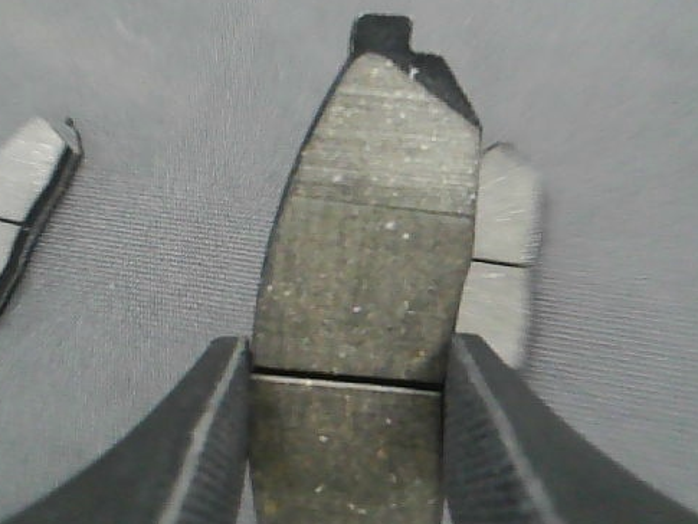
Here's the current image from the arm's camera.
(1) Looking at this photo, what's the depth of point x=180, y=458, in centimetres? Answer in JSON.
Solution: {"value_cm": 8.2}
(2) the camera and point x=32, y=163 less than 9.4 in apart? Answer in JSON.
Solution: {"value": false}
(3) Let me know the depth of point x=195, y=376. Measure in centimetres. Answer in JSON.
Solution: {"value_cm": 10.7}
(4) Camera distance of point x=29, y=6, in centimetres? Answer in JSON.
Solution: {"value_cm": 38.2}
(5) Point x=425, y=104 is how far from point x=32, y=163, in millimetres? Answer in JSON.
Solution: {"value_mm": 267}
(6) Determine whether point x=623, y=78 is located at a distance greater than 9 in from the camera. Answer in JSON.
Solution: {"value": true}
